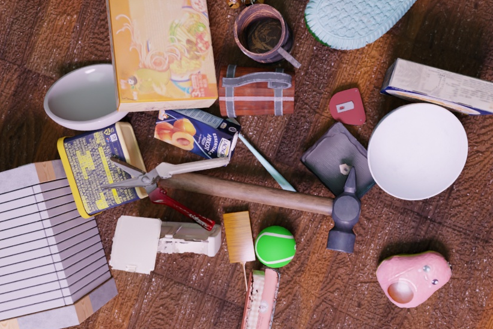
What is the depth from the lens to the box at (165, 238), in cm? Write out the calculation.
Opposite edges: (112, 240), (219, 250)
True size across the view ≈ 16.2 cm
Size in the image = √((219 − 112)² + (250 − 240)²) = 107 px
Focal length ≈ 550 px
Distance = focal length × true size ÷ size in the image = 550 × 16.2 ÷ 107 = 83.3 cm
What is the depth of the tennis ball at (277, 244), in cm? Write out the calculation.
Opposite edges: (275, 225), (275, 268)
True size across the view ≈ 6.8 cm
Size in the image = 268 − 225 = 43 px
Distance = focal length × true size ÷ size in the image = 550 × 6.8 ÷ 43 = 87.0 cm
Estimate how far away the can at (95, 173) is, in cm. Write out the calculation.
Opposite edges: (92, 131), (117, 206)
True size across the view ≈ 12.9 cm
Size in the image = √((117 − 92)² + (206 − 131)²) = 79 px
Distance = focal length × true size ÷ size in the image = 550 × 12.9 ÷ 79 = 89.8 cm
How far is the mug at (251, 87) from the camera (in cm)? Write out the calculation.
Opposite edges: (218, 91), (294, 91)
True size across the view ≈ 11.5 cm
Size in the image = 294 − 218 = 76 px
Distance = focal length × true size ÷ size in the image = 550 × 11.5 ÷ 76 = 83.2 cm
